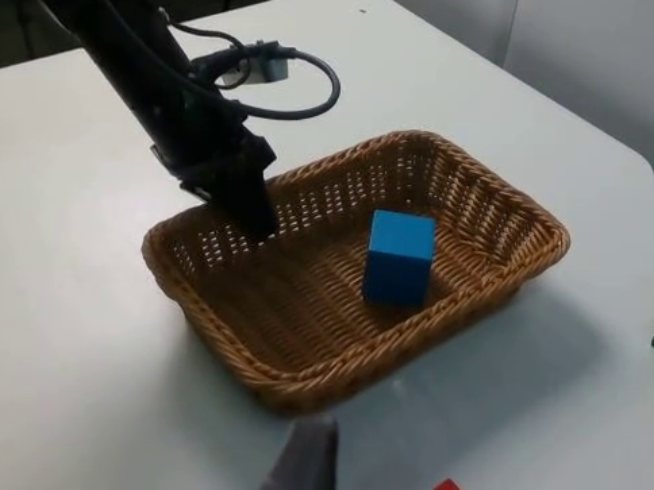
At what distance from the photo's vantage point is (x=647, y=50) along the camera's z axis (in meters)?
0.864

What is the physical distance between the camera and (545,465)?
560mm

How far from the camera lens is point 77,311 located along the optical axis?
63.8 cm

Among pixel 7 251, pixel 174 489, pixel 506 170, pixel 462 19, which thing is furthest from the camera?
pixel 462 19

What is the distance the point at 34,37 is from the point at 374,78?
6.040 feet

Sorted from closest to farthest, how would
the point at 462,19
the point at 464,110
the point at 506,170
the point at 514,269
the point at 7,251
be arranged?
the point at 514,269 → the point at 7,251 → the point at 506,170 → the point at 464,110 → the point at 462,19

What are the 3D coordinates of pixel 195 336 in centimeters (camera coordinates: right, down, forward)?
(-10.0, 7.0, 62.7)

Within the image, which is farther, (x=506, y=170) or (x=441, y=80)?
(x=441, y=80)

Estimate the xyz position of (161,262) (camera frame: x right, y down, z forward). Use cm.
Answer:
(-11.9, 1.3, 59.2)

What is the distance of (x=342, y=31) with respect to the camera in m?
1.022

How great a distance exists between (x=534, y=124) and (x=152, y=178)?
16.17 inches

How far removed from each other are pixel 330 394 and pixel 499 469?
12.4 cm

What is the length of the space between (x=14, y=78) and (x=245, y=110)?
0.414m

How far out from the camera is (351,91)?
0.918 metres

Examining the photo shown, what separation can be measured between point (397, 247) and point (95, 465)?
262 millimetres

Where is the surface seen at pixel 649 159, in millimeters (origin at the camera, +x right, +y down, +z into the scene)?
(355, -94, 910)

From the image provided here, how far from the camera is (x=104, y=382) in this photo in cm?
58.8

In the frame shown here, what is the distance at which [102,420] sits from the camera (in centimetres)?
56.3

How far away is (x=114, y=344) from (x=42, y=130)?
29.8 cm

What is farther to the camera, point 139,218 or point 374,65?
point 374,65

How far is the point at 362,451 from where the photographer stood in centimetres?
55.9

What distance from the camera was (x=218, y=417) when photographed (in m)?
0.572

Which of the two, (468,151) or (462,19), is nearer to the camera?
(468,151)
